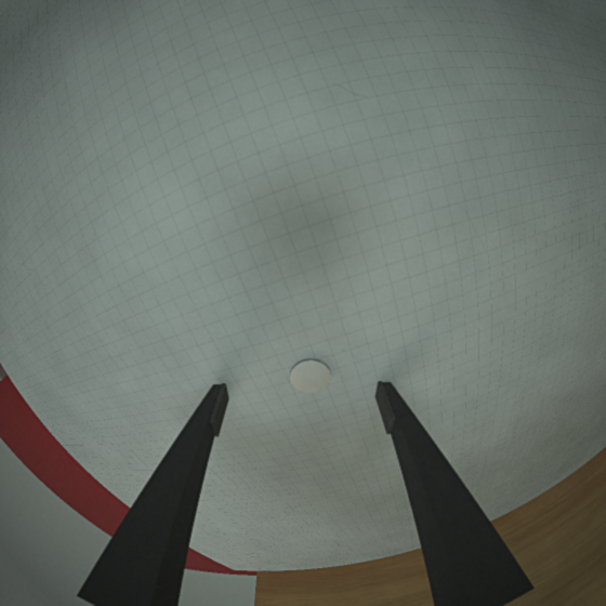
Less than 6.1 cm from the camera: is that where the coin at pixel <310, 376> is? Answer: no
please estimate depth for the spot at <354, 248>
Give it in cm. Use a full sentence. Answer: Looking through the camera, the spot at <354, 248> is about 11.5 cm away.
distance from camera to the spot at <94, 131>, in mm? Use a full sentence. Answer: The spot at <94, 131> appears at a camera distance of 89 mm.
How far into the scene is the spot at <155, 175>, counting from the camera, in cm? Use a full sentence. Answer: The z-distance from the camera to the spot at <155, 175> is 10.1 cm.
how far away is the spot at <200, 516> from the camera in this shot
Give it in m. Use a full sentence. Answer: The spot at <200, 516> has a depth from the camera of 0.218 m.
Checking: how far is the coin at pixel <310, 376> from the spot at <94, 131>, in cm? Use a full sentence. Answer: Taking depth into account, the coin at pixel <310, 376> and the spot at <94, 131> are 16.3 cm apart.
